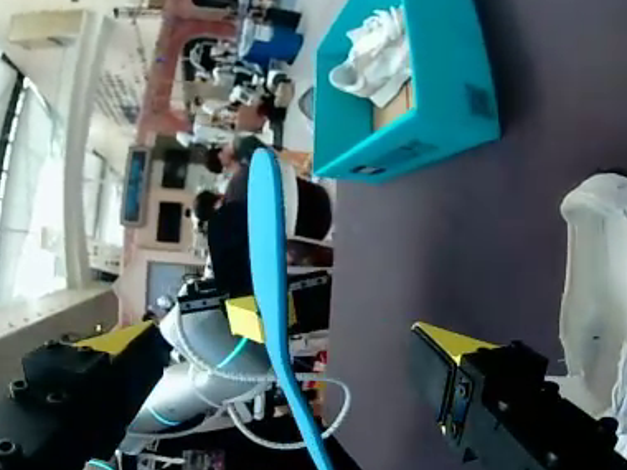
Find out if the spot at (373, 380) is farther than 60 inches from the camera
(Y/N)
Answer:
N
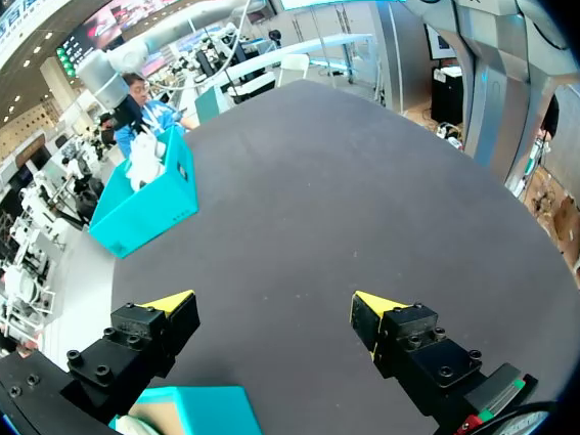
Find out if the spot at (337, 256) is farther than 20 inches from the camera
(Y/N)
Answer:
N
